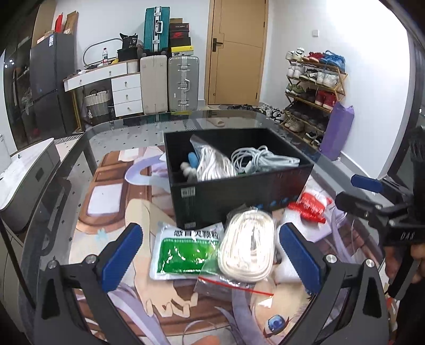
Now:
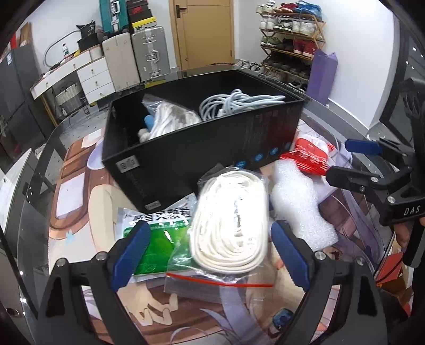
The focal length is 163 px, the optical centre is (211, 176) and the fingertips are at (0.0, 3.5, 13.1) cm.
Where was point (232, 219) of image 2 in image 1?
[250, 244]
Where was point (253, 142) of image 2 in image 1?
[271, 192]
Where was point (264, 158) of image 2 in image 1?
[277, 204]
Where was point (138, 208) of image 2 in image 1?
[178, 225]
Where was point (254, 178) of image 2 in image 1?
[268, 218]
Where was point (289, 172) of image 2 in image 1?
[294, 217]
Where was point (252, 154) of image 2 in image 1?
[269, 200]
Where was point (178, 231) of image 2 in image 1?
[208, 247]
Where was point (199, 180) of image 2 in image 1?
[228, 213]
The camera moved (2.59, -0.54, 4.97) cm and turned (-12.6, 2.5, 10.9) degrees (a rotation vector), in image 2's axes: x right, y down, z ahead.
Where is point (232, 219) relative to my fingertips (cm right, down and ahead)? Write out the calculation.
In image 1: (250, 244)
Lens distortion: too large to triangulate
Estimated depth ≈ 11.2 cm
Right of the camera ≈ 1.5 cm
Down from the camera ≈ 3.1 cm
From the fingertips = (right, down, depth) − fingertips = (1.5, 3.1, 11.2) − (0.0, 3.5, 13.1) = (1.5, -0.4, -1.9) cm
Would the fingertips close on that exact spot? yes
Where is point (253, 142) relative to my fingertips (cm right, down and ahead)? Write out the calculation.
In image 1: (271, 192)
Lens distortion: small
Corrected for the turn = (271, 192) rotated by (12.6, -2.5, -10.9) degrees = (262, 145)
Parallax in x = 262 − 253 = 9 px, too small to triangulate
Estimated depth ≈ 13.3 cm
Right of the camera ≈ 3.6 cm
Down from the camera ≈ -2.9 cm
From the fingertips = (right, down, depth) − fingertips = (3.6, -2.9, 13.3) − (0.0, 3.5, 13.1) = (3.6, -6.4, 0.2) cm
Would the fingertips close on that exact spot? no
